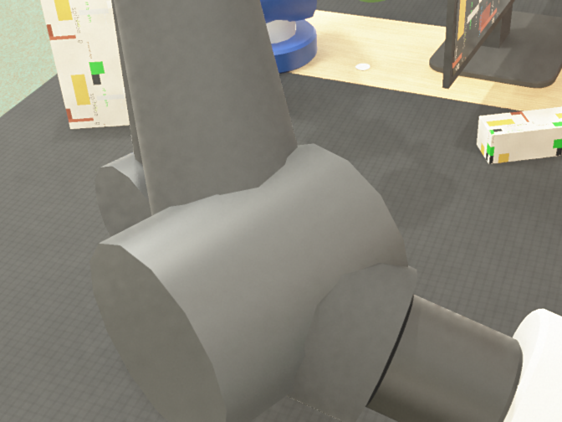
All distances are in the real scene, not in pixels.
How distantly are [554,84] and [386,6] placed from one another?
0.348 metres

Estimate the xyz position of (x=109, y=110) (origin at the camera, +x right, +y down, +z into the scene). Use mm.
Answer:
(-216, -128, 1055)

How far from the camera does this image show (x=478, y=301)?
764mm

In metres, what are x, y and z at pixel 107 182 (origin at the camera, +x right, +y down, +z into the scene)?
(-0.136, -0.022, 0.651)

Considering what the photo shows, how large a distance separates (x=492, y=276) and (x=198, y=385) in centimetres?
49.5

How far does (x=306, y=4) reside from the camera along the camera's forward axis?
3.728 ft

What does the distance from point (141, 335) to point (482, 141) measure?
66.3cm

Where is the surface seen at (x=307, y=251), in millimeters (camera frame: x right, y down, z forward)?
(12, 18, 365)

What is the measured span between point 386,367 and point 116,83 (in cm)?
74.3

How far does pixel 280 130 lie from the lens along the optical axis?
0.410 metres

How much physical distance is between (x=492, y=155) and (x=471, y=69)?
21.7cm

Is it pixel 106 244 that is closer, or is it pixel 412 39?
pixel 106 244

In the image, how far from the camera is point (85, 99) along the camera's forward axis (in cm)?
104.5

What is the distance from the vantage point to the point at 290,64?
1.156 meters

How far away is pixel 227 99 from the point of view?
1.319 ft

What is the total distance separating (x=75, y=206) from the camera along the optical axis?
92.6cm

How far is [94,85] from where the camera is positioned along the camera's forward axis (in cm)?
103.4

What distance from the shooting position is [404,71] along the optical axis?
114.6cm

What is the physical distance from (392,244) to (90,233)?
55.6 centimetres
